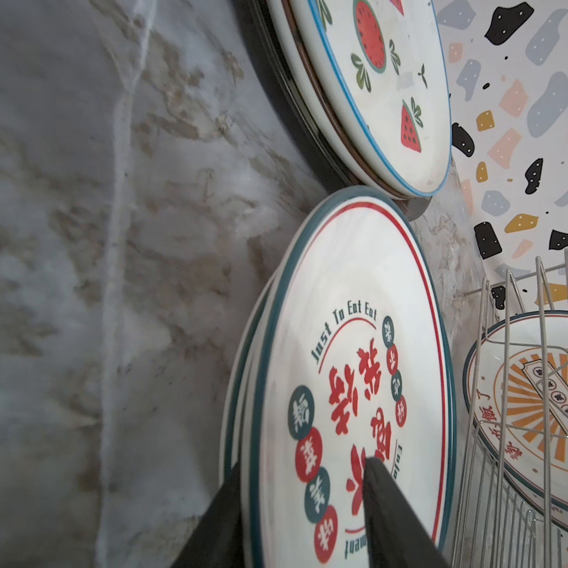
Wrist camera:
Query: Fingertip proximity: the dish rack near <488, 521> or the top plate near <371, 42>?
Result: The top plate.
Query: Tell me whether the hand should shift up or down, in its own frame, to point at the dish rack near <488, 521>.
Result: Down.
